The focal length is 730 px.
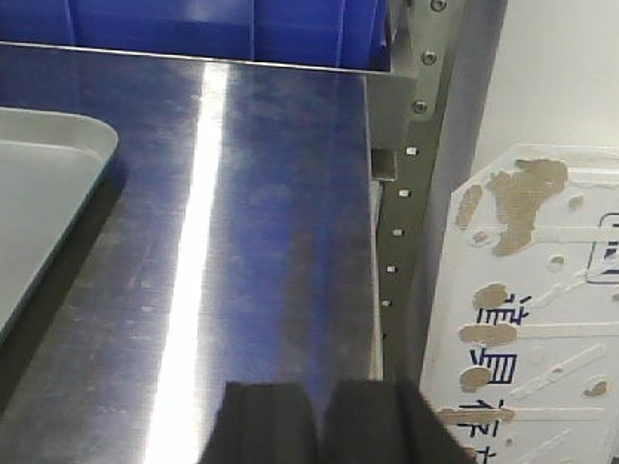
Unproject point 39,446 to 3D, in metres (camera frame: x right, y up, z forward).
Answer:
(-0.089, -0.071, 0.243)

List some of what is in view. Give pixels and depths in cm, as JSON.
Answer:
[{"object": "white panel", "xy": [572, 319], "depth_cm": 92.0}, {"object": "tray", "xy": [69, 147], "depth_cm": 39.4}, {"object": "shelf post", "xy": [431, 97], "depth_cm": 69.8}]

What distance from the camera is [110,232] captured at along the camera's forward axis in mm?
346

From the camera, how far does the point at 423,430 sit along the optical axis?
95mm

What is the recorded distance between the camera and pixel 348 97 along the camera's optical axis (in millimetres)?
494

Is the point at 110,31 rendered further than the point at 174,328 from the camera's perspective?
Yes

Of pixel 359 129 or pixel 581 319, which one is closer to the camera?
pixel 359 129

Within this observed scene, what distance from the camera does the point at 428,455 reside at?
0.089 meters

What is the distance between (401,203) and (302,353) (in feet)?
1.636

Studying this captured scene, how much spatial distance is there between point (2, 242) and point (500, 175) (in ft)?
1.977

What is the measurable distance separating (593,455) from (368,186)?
2.759 feet

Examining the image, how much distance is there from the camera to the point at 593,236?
2.816ft

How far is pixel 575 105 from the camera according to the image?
0.795m

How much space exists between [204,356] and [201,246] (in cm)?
7.3

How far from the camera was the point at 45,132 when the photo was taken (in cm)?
39.4

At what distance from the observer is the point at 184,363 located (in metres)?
0.279

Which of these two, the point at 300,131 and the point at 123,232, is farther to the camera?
the point at 300,131

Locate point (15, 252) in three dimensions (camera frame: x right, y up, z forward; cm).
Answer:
(-12.6, -0.9, 31.7)
